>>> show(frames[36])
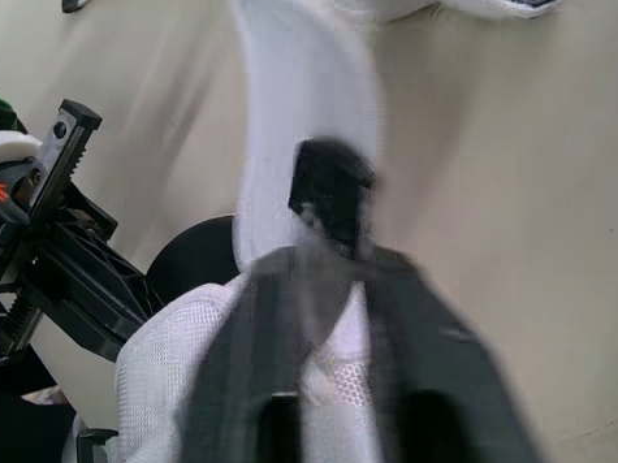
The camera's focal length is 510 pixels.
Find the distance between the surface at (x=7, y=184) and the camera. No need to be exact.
Estimated at 19cm.
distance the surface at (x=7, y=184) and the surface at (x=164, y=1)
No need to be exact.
Estimated: 14cm.
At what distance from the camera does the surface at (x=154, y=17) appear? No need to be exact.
27cm from the camera.
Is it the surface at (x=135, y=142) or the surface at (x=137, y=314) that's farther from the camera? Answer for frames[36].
I'd go with the surface at (x=135, y=142).
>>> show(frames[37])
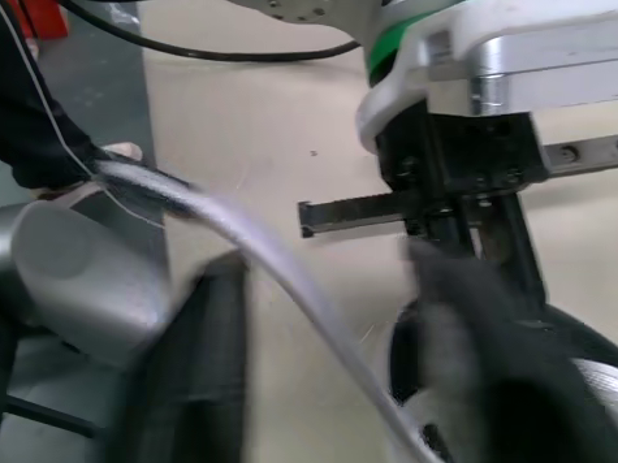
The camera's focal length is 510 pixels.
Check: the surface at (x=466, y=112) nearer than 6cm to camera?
no
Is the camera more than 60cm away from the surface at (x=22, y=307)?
no
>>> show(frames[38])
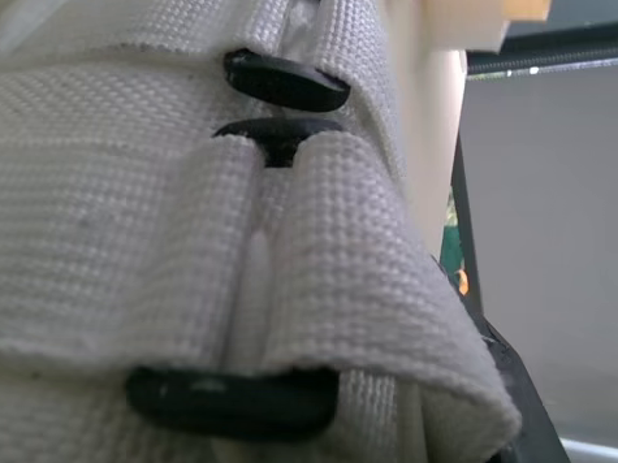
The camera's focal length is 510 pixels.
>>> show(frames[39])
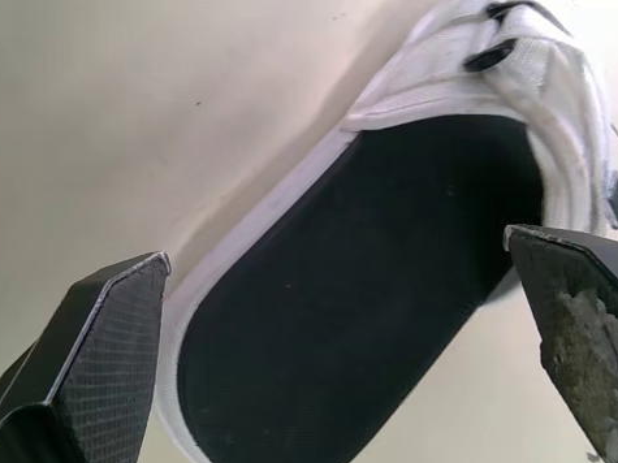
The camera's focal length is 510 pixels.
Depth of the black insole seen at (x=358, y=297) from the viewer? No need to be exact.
16cm.
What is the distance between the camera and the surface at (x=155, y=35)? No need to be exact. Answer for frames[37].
Roughly 29cm.
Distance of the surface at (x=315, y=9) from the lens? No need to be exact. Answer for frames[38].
8cm from the camera.
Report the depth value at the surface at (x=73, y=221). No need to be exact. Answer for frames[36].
The surface at (x=73, y=221) sits about 21cm away.
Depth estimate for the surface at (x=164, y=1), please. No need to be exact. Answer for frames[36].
Estimated at 27cm.
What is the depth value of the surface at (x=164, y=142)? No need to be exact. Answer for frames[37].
Estimated at 25cm.
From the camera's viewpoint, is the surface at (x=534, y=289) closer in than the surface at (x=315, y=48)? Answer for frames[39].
yes
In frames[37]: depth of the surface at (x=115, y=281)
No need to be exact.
Somewhere near 36cm.
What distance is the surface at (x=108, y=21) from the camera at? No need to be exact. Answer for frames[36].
Somewhere near 30cm.
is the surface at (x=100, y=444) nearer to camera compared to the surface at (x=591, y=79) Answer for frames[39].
yes
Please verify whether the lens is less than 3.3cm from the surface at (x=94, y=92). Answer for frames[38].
no
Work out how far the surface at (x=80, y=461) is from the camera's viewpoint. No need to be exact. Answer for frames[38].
Its depth is about 6cm.
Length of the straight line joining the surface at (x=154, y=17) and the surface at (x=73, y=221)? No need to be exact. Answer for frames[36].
Straight line: 13cm.
